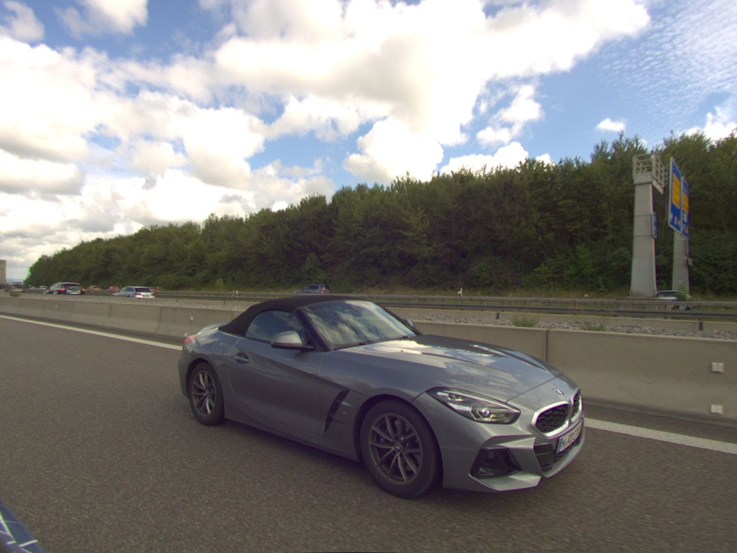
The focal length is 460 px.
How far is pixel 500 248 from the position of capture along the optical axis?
177 ft

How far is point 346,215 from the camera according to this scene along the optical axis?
219 ft

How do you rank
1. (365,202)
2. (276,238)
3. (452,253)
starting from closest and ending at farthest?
(452,253) → (365,202) → (276,238)

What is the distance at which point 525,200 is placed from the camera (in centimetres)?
4916

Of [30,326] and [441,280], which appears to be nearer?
[30,326]

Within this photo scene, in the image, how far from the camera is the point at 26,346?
34.5 ft

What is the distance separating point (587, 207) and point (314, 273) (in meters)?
38.1

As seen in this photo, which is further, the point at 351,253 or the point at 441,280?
the point at 351,253

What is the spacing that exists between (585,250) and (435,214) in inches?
708

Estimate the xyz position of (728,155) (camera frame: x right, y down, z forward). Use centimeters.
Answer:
(3246, -1065, 4229)

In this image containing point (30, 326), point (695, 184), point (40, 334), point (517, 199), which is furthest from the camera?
point (517, 199)

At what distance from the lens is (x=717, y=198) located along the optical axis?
40738mm

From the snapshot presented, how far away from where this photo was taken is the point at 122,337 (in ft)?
39.7

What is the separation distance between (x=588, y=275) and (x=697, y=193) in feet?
41.8

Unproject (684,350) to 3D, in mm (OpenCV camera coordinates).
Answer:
(3403, 775, 5058)

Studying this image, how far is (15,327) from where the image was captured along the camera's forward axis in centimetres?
1518

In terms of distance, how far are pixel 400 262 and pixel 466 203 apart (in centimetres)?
1174

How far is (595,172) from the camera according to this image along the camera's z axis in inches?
1787

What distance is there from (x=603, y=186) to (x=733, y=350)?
148 ft

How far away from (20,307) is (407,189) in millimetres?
45777

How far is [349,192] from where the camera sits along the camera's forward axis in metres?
79.8

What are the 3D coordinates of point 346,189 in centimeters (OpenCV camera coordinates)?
(-378, -1434, 7731)

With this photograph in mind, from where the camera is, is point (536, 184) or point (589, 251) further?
point (536, 184)
